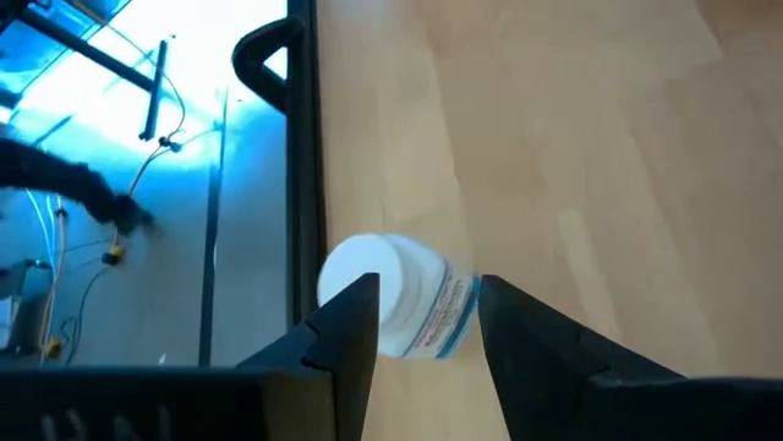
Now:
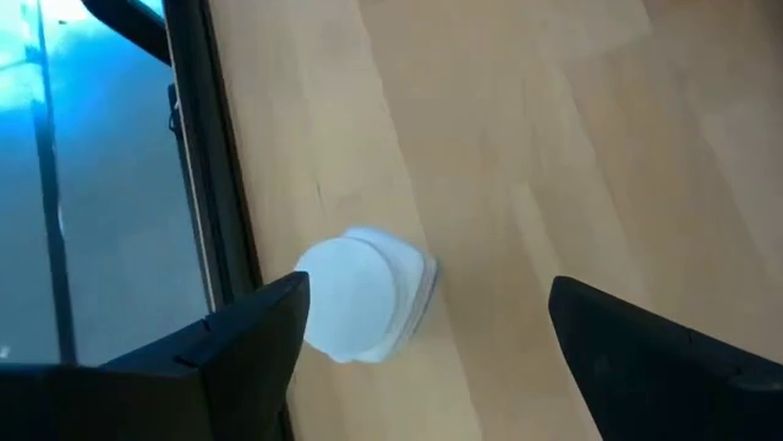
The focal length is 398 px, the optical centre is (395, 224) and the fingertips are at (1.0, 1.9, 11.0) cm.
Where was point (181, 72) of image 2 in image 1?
[291, 121]
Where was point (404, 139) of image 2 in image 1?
[461, 171]
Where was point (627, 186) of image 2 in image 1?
[685, 210]
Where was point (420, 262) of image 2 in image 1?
[441, 268]
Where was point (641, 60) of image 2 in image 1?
[709, 84]
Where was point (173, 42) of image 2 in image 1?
[289, 99]
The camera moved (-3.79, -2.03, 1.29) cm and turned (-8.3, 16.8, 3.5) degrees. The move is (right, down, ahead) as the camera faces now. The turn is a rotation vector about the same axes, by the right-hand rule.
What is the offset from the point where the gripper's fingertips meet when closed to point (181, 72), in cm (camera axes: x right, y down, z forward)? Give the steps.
Same point in image 1: (291, 121)
Lens distortion: small
Without the rotation = (291, 121) rotated by (8.3, -16.8, -3.5) degrees = (132, 48)
Shift in x = 132 - 181 = -49 px
Pixels from centre = 132 - 395 = -263 px
Depth = (focal length × move right - pixels from centre × move ahead) / shift = (398 × (-3.79) - (-263) × 1.29) / (-49) = (-1508.42 - (-339.27)) / (-49) = -1169.15 / (-49) = 23.9 cm
Right of the camera ≈ -13.0 cm
Down from the camera ≈ -9.2 cm
From the fingertips = (right, down, depth) - fingertips = (-13.0, -9.2, 23.9) - (1.0, 1.9, 11.0) = (-14.0, -11.1, 12.9) cm
Between the fingers? no
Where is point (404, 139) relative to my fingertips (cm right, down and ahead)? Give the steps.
Same point in image 1: (461, 171)
Lens distortion: small
Without the rotation = (461, 171) rotated by (8.3, -16.8, -3.5) degrees = (338, 110)
Shift in x = 338 - 404 = -66 px
Pixels from centre = 338 - 395 = -57 px
Depth = (focal length × move right - pixels from centre × move ahead) / shift = (398 × (-3.79) - (-57) × 1.29) / (-66) = (-1508.42 - (-73.53)) / (-66) = -1434.89 / (-66) = 21.7 cm
Right of the camera = (x - centre x) × depth / focal length = (404 - 395) × 21.7 / 398 = 0.5 cm
Down from the camera = (y - centre y) × depth / focal length = (139 - 224) × 21.7 / 398 = -4.6 cm
From the fingertips = (right, down, depth) - fingertips = (0.5, -4.6, 21.7) - (1.0, 1.9, 11.0) = (-0.5, -6.5, 10.7) cm
Between the fingers? no
